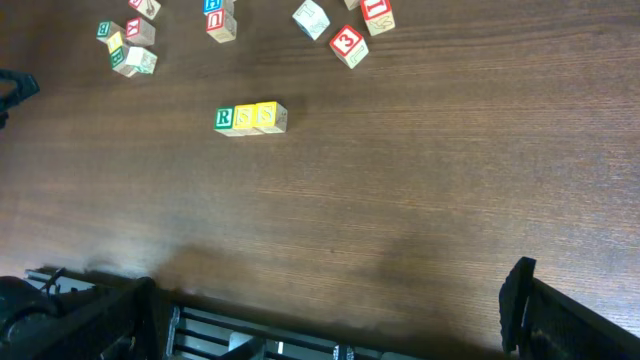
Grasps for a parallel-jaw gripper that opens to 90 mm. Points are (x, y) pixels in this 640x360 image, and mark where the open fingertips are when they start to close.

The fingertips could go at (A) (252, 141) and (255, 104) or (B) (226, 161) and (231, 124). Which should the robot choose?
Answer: A

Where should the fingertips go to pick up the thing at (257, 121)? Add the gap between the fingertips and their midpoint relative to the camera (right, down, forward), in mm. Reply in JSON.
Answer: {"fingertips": [[252, 151], [265, 94]], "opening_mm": 79, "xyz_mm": [-76, -75, 428]}

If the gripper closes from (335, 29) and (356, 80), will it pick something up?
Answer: Yes

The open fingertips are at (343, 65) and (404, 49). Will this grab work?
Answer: No

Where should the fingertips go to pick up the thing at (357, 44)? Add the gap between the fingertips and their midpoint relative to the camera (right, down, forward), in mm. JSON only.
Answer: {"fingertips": [[323, 60], [381, 44]], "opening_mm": 73, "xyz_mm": [42, -154, 395]}

